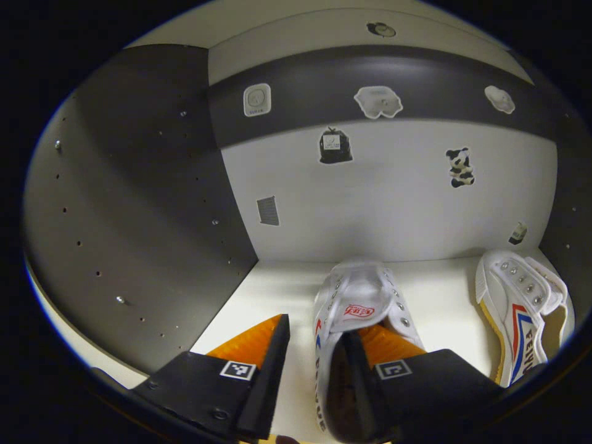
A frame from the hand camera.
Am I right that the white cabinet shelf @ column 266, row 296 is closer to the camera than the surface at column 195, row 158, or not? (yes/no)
No.
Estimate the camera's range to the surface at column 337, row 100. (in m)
0.156 metres.
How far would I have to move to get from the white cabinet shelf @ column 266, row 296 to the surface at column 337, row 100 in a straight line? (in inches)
10.9 inches.
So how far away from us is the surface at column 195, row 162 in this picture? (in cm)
19.4 centimetres.
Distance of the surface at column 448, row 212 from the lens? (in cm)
17.8 centimetres.
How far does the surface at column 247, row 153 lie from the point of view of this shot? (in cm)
21.9 centimetres.
